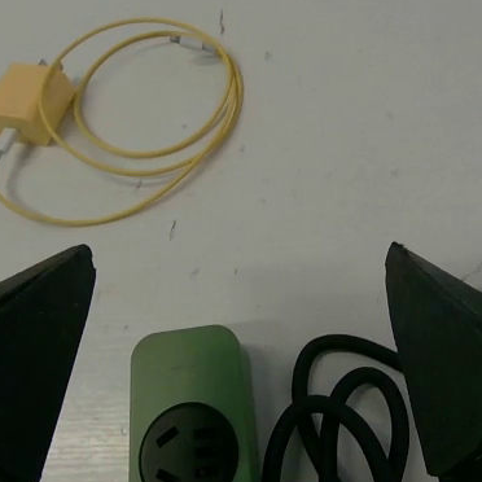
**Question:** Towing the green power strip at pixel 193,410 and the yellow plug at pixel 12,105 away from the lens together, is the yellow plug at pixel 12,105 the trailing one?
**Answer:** No

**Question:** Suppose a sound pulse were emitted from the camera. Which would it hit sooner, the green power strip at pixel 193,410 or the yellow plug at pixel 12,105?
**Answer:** The green power strip

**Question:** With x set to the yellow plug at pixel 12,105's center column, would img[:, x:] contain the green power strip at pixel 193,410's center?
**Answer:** Yes

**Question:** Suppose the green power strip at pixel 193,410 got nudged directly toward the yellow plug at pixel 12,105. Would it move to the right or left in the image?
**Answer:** Left

